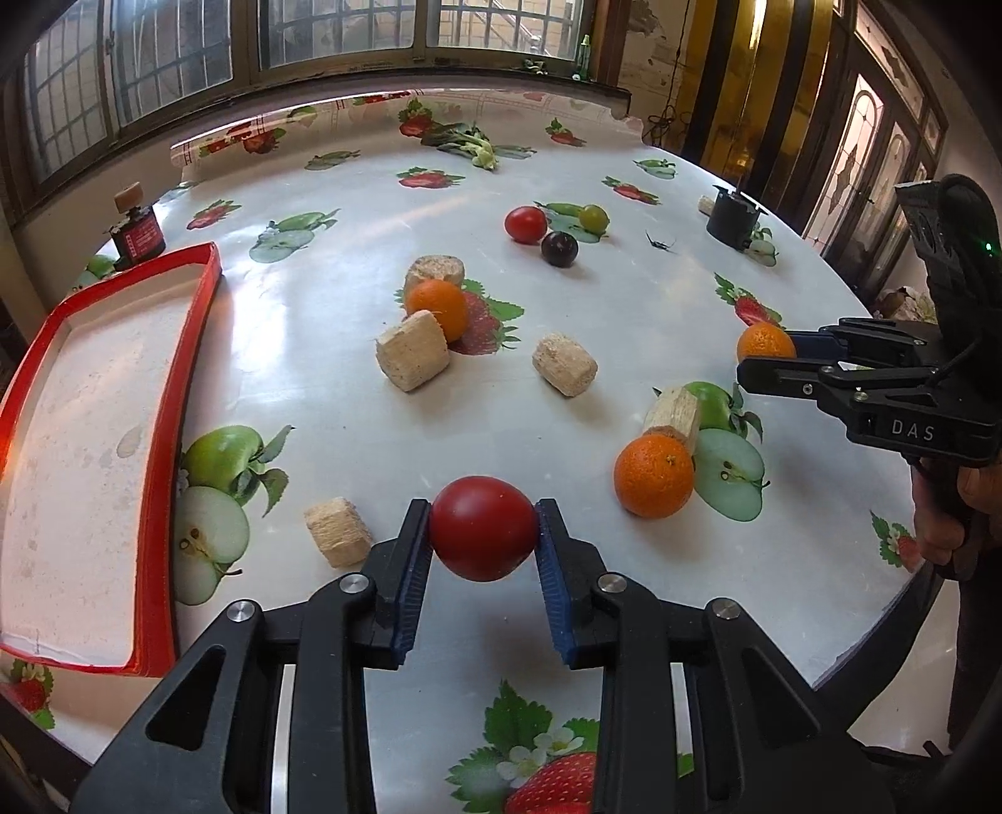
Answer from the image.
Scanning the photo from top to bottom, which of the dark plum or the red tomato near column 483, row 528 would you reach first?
the dark plum
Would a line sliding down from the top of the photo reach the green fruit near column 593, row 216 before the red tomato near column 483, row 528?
yes
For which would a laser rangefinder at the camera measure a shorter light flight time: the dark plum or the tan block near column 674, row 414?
the tan block
